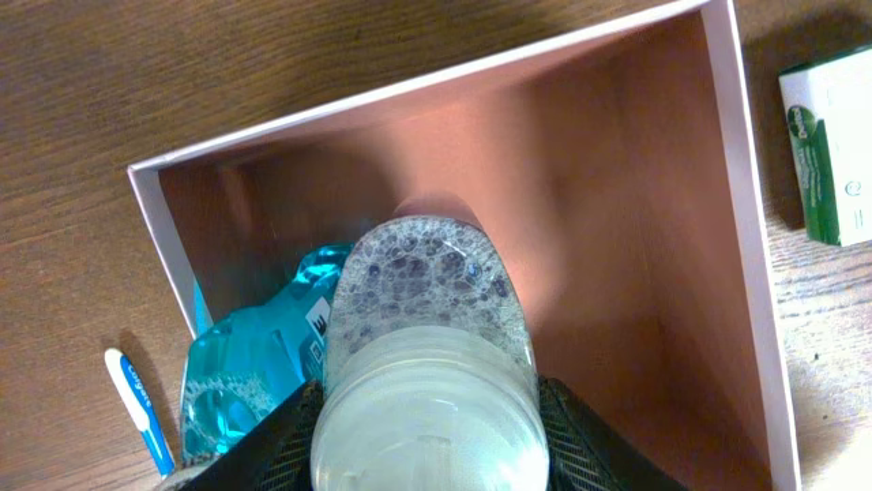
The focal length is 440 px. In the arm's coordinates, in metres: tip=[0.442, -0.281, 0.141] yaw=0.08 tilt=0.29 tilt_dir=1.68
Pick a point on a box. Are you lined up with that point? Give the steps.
Box: pixel (824, 86)
Spot straight below the gripper: (433, 403)
Error right in the image ~ 0.172 m
Error up in the image ~ 0.090 m
Image right, in the arm's axes = (cos(yaw), sin(yaw)) = (cos(0.08), sin(0.08)) = (0.997, 0.080)
Image up, in the arm's axes = (-sin(yaw), cos(yaw)) = (-0.080, 0.997)
Move = error right * image right + error up * image up = 0.172 * (0.997, 0.080) + 0.090 * (-0.080, 0.997) = (0.164, 0.103) m
New position = tip + move = (0.442, -0.281) + (0.164, 0.103) = (0.606, -0.178) m
Length of the move = sqrt(0.164**2 + 0.103**2) = 0.194 m
Lined up (within 0.02 m)? 0.194 >= 0.02, so no
